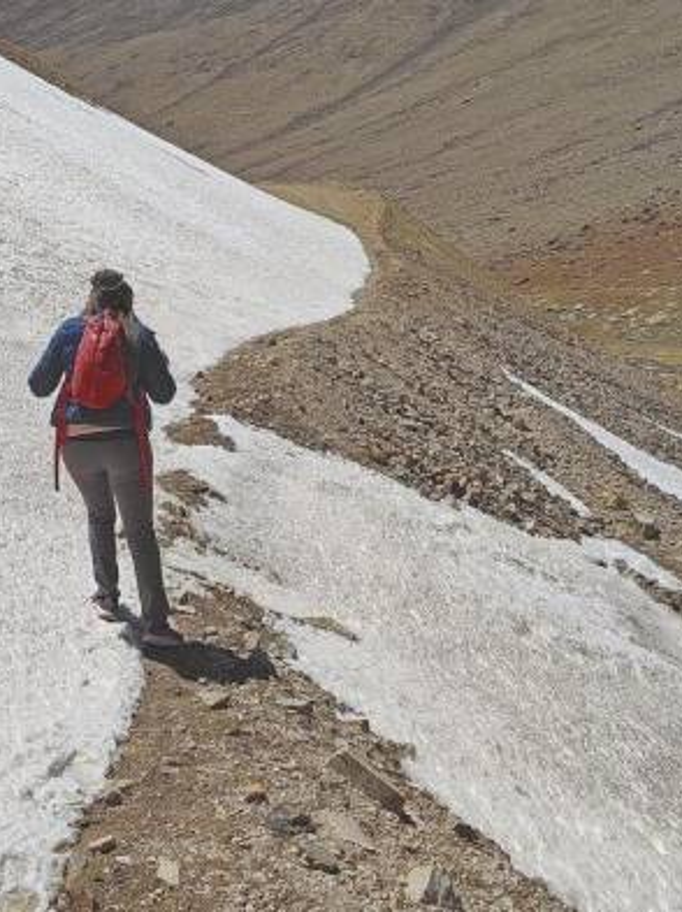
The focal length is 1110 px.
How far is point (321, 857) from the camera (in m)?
6.176
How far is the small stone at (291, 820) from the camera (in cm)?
643.9
